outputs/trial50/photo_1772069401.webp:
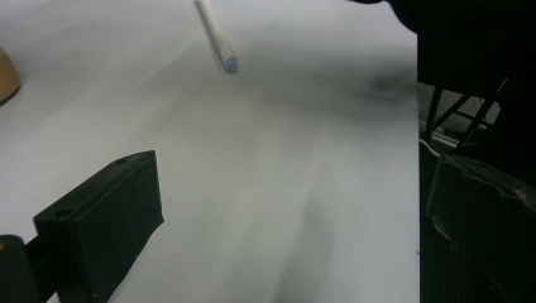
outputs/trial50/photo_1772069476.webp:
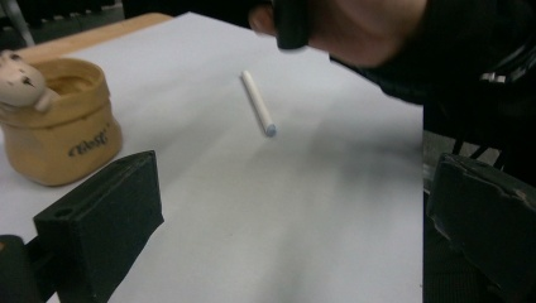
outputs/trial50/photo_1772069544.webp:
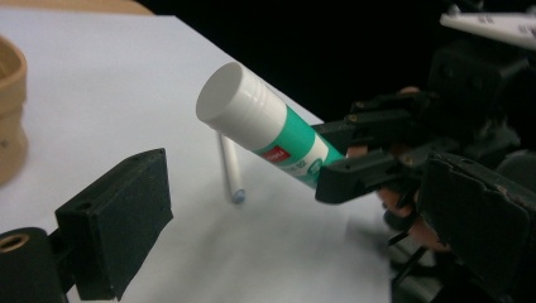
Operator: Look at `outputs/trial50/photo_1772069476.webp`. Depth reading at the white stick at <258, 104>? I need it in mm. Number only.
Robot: 343
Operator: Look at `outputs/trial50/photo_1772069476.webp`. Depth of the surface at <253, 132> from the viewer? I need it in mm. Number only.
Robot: 318
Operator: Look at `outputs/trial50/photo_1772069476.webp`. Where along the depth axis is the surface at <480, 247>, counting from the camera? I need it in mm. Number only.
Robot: 69
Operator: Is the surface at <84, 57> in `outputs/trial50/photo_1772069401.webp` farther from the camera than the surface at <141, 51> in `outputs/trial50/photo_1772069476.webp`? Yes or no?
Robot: No.
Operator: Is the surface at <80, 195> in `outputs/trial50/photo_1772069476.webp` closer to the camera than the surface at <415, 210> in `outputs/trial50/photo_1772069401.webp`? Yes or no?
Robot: Yes.
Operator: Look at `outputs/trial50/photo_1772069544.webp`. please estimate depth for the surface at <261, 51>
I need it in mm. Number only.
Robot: 1035
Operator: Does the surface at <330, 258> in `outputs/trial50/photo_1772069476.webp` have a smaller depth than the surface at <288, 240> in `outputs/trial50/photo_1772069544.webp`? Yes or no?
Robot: Yes.
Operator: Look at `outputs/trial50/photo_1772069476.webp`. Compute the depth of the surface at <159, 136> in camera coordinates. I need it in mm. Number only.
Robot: 290
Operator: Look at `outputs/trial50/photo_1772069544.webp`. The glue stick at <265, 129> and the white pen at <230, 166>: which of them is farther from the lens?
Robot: white pen
